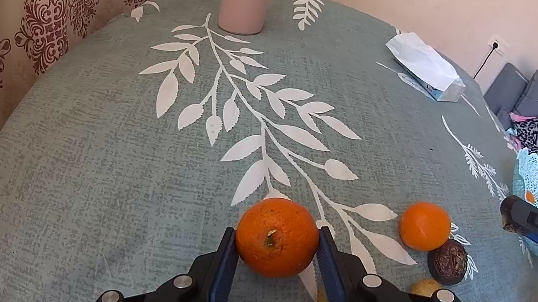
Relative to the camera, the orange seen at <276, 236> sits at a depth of 10 centimeters.
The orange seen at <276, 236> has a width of 4 centimeters.
